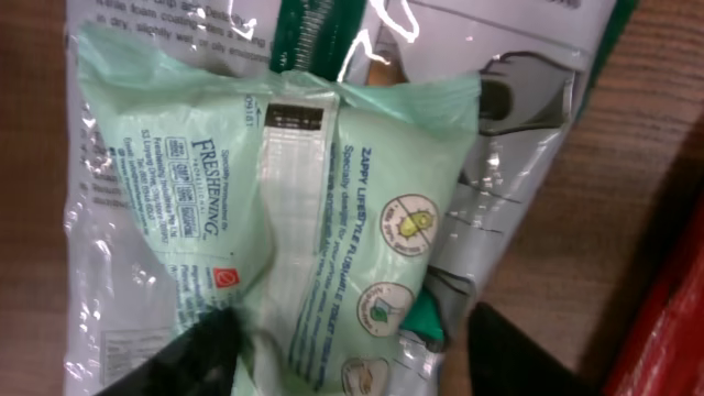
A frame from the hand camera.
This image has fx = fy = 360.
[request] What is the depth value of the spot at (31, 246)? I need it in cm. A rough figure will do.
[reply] 12
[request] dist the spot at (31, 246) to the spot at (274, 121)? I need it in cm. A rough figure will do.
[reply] 11
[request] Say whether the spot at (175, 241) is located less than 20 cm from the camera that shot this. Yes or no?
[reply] Yes.
